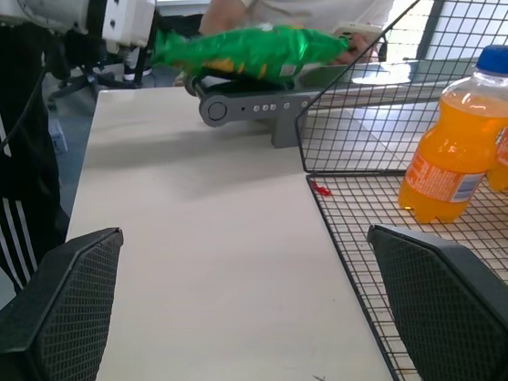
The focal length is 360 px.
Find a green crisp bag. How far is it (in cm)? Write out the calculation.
Position in the image: (272, 54)
Edges: (155, 49), (337, 56)
Size in pixels = √((337 - 155)² + (56 - 49)²) = 182 px
Physical size ≈ 20.2 cm
Distance = focal length · physical size / size in pixels = 360 · 20.2 / 182 = 40.0 cm
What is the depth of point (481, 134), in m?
0.288
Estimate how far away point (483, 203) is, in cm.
38.0
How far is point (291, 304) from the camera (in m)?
0.278
